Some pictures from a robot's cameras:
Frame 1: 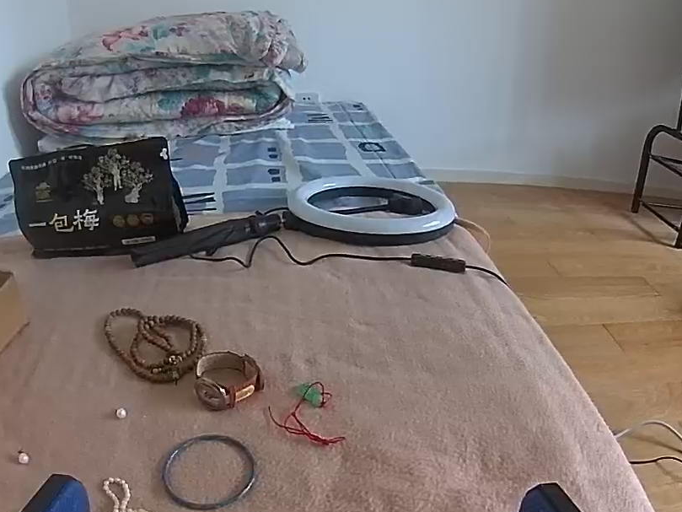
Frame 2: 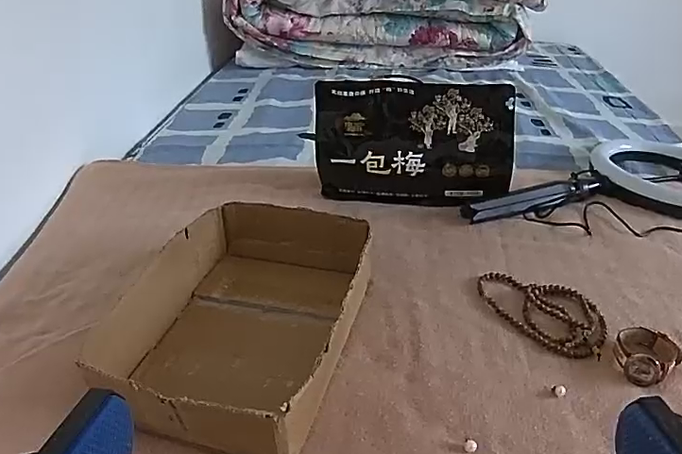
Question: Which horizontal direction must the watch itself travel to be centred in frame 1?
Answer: right

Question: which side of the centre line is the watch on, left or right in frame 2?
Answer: right

